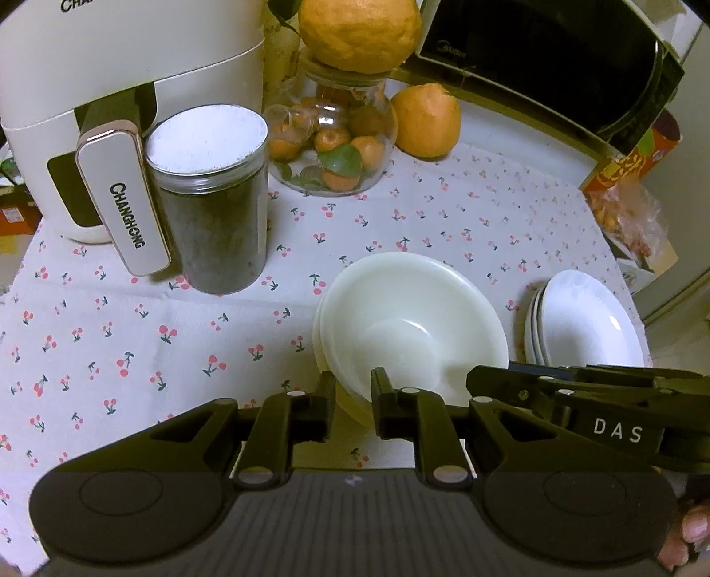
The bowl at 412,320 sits 0.22 m from the camera.
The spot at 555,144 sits 0.46 m from the camera.
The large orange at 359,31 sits 0.17 m from the camera.
